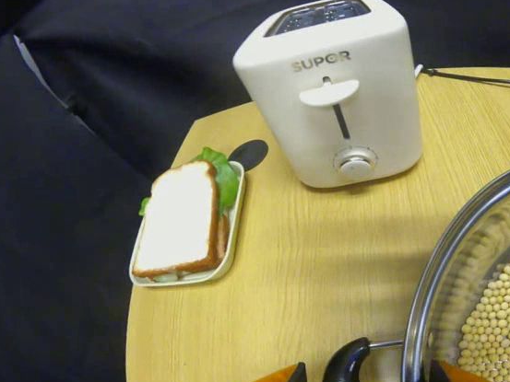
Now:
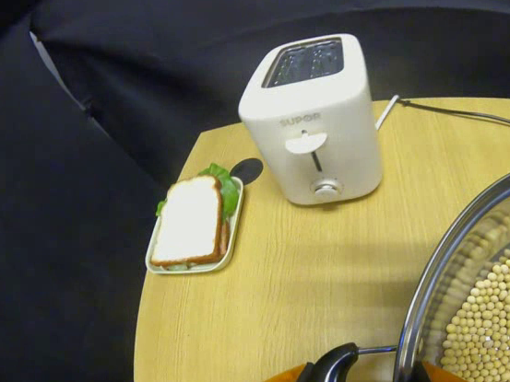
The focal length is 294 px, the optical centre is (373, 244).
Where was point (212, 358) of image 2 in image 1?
[220, 369]
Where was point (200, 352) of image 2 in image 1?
[207, 362]
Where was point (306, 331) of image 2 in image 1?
[327, 337]
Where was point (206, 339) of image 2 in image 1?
[212, 347]
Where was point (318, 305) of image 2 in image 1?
[340, 306]
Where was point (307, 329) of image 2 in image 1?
[328, 334]
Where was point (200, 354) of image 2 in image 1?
[207, 365]
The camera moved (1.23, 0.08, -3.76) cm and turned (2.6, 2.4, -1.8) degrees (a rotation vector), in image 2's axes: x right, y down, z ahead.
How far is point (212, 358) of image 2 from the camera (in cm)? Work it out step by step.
Match in image 1: (220, 369)
Lens distortion: too large to triangulate
Estimated depth ≈ 22.3 cm
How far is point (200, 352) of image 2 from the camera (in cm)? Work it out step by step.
Match in image 1: (207, 362)
Lens distortion: too large to triangulate
Estimated depth ≈ 22.7 cm
